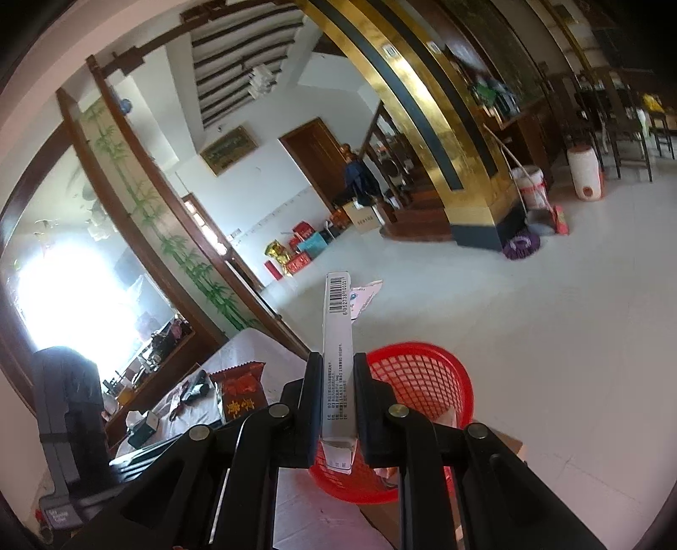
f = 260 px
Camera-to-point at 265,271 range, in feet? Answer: The point at 265,271 sits about 14.5 ft away.
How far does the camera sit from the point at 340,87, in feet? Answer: 13.7 ft or so.
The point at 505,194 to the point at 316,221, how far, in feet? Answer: 11.8 ft or so.
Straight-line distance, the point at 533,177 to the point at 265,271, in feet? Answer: I get 13.4 ft.
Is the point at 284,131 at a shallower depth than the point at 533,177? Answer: No.
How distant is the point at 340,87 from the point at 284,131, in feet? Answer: Looks like 5.5 ft.
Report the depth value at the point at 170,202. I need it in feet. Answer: Approximately 3.2 ft.
